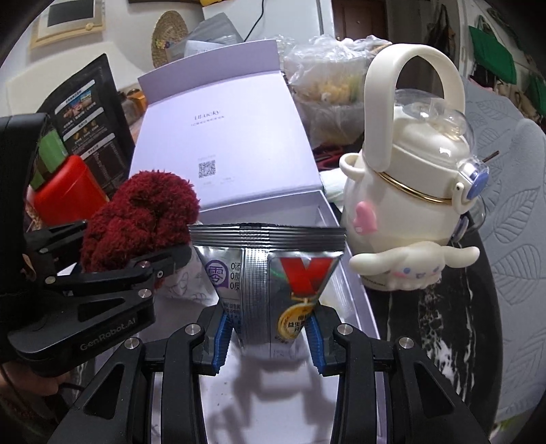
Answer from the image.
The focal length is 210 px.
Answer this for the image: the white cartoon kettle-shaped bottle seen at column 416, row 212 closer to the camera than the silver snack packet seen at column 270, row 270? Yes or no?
no
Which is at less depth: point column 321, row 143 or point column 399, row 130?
point column 399, row 130
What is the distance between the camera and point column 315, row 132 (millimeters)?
around 320 mm
